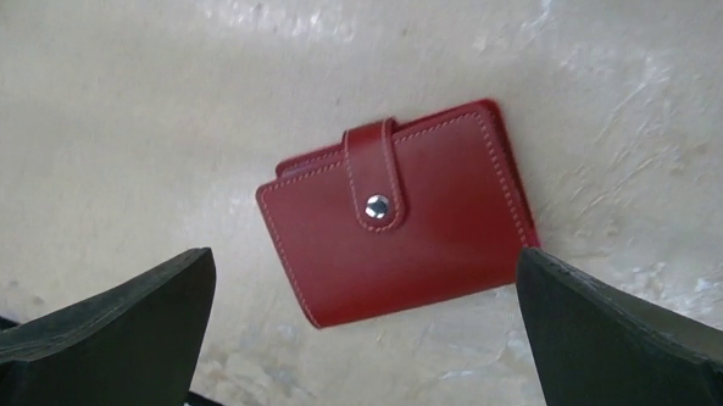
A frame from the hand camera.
### how far ahead of the gripper tips is the red card holder at (396,216) along its axis
A rough figure will do.
That'd be 50 millimetres.

### In this picture, the red card holder at (396,216) is left of the gripper or right?
From what I can see, right.

